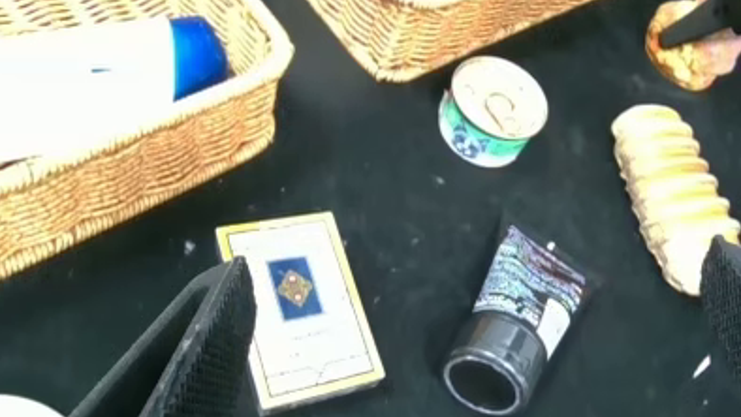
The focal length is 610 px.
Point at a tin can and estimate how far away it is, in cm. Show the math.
Position in the image: (491, 104)
Opposite edges: (454, 151), (523, 69)
Size in the image = √((523 - 454)² + (151 - 69)²) = 107 px
Real size ≈ 7.0 cm
Distance from the camera = focal length × real size / size in the image = 610 × 7.0 / 107 = 39.9 cm
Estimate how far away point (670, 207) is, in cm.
39.8
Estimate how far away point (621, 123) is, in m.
0.429
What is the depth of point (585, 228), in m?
0.403
